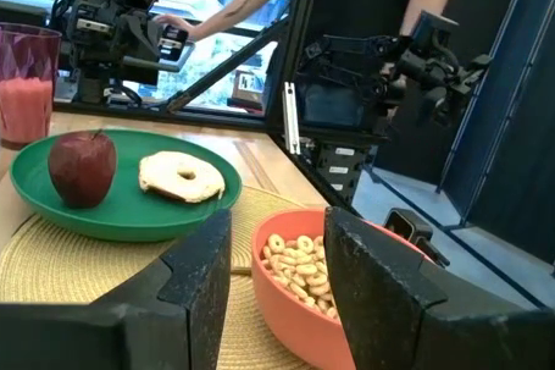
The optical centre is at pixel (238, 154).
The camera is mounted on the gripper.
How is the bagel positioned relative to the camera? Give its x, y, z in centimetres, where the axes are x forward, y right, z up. (47.4, -7.4, -2.5)
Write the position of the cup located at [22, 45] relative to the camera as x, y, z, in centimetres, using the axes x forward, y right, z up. (48.6, -26.8, 13.4)
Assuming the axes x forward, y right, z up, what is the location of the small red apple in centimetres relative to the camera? (37.3, -14.8, -0.2)
